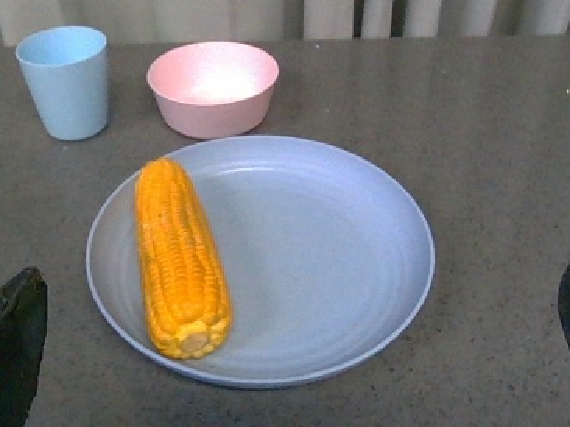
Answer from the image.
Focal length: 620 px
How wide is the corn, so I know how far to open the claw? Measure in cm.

5

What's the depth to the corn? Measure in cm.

36

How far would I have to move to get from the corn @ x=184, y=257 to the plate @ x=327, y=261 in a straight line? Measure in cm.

10

